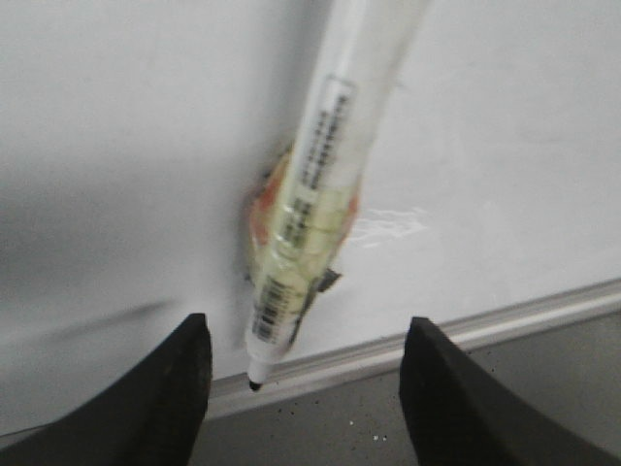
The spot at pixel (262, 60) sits 4 inches from the camera.
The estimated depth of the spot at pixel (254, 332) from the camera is 5 inches.
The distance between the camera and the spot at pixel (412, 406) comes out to 4 inches.
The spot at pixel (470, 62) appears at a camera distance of 5 inches.
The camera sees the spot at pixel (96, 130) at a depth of 4 inches.
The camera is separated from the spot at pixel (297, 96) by 4 inches.
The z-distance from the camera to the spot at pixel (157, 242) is 5 inches.
